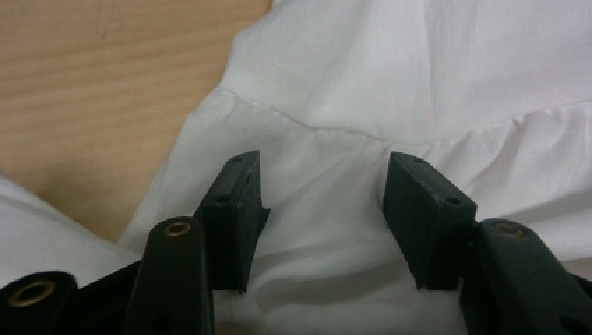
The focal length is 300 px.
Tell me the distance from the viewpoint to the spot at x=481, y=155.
Its depth is about 11.8 cm.
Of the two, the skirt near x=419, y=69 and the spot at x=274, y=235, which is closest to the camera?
The nearer one is the spot at x=274, y=235.
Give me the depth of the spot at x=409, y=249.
8.6 cm from the camera.
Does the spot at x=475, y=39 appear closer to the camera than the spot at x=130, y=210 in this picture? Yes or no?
No.
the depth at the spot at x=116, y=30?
Estimated at 15.1 cm.
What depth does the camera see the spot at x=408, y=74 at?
13.6 cm, roughly.
